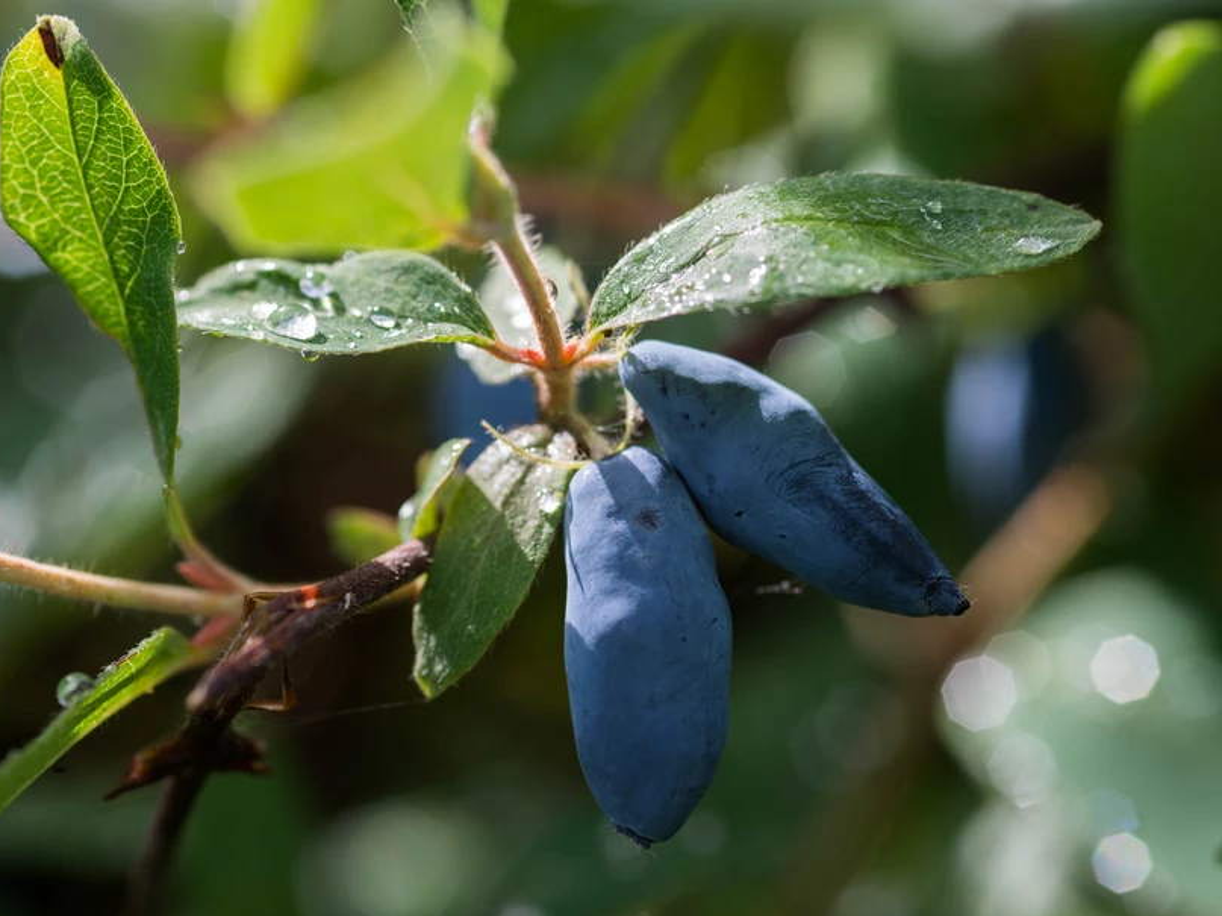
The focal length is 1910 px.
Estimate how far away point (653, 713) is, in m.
0.104
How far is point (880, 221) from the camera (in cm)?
10.5
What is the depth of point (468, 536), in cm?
11.5
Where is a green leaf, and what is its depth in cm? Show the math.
Pixel: (832, 244)
Opposite edges: (604, 280), (1095, 221)
Apparent span = sqrt((1095 - 604)**2 + (280 - 221)**2) = 495 px
Physical span ~ 2.7 cm
Depth = focal length * physical span / apparent span = 1910 * 2.7 / 495 = 10.4 cm
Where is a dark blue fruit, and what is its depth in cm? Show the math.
Pixel: (642, 642)
Opposite edges: (630, 451), (657, 839)
Apparent span = sqrt((657 - 630)**2 + (839 - 451)**2) = 389 px
Physical span ~ 2.1 cm
Depth = focal length * physical span / apparent span = 1910 * 2.1 / 389 = 10.3 cm
